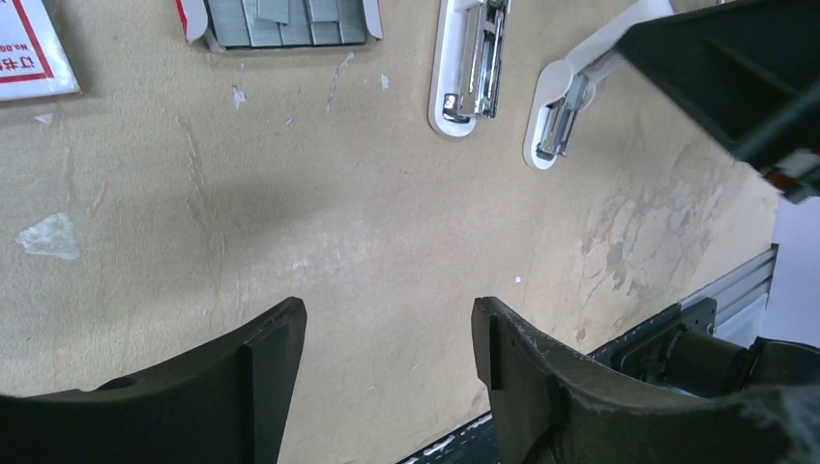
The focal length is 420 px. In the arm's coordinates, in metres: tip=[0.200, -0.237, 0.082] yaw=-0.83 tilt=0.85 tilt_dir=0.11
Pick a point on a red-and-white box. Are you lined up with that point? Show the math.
Red-and-white box: pixel (35, 70)
Spot straight below the gripper: (318, 264)
Offset right in the picture: about -0.095 m
Offset up in the picture: about 0.077 m
Picture right, in the arm's axes = (cos(yaw), sin(yaw)) = (cos(-0.83), sin(-0.83)) = (0.675, -0.738)
Picture up, in the arm's axes = (-sin(yaw), cos(yaw)) = (0.738, 0.675)
Move = offset right * picture right + offset up * picture up = -0.095 * (0.675, -0.738) + 0.077 * (0.738, 0.675) = (-0.007, 0.122) m
Target = tip + move = (0.200, -0.237) + (-0.007, 0.122) = (0.193, -0.115) m
Distance to move = sqrt((-0.007)^2 + 0.122^2) = 0.122 m
Lined up (within 0.02 m)? 0.122 >= 0.02, so no
